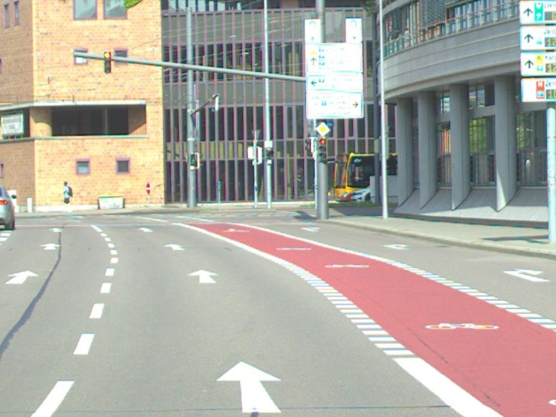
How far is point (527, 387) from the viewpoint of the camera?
720 inches

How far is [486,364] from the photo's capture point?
20644 mm

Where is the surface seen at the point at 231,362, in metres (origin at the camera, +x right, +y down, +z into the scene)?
(-0.40, 1.31, 20.91)

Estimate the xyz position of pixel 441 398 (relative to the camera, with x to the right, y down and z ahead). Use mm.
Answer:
(1168, 1348, 17373)

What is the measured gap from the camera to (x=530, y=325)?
85.6ft

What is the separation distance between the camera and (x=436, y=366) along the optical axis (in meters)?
20.4

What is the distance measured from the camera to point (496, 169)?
76.7 meters

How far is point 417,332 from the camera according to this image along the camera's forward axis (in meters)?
25.0

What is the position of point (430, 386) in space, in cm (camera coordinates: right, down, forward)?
(115, 134, 1836)

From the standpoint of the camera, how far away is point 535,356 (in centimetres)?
2148

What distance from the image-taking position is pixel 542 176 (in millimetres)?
70840

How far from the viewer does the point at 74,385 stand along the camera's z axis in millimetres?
18482
